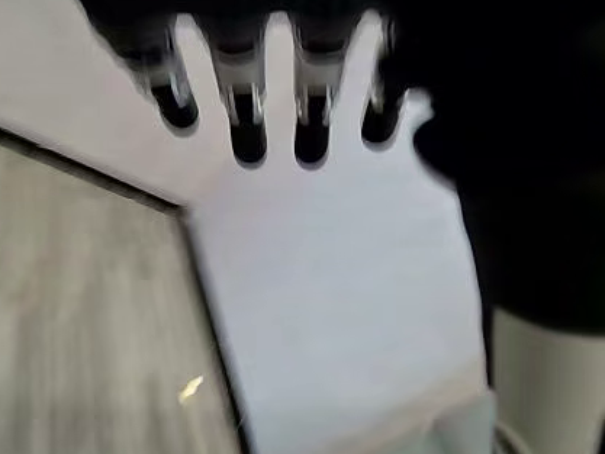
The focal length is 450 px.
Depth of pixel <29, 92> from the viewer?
1106 mm

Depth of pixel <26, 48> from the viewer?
1028 mm

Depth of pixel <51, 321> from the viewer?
846 mm

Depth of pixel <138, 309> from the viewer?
1019 mm

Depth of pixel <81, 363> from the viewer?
846 mm

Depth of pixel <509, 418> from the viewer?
180 mm

